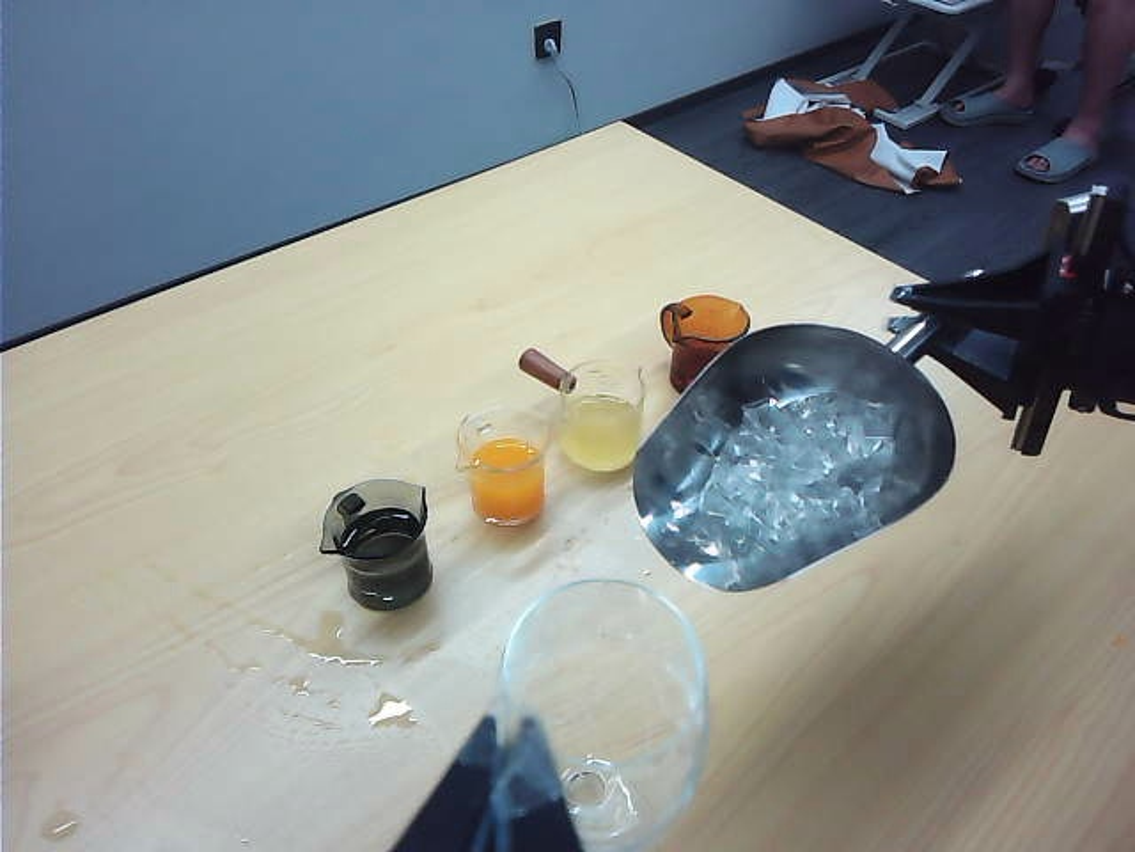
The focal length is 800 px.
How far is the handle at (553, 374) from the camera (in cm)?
62.2
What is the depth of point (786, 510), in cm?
37.1
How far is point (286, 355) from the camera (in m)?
0.662
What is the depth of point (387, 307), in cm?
71.2
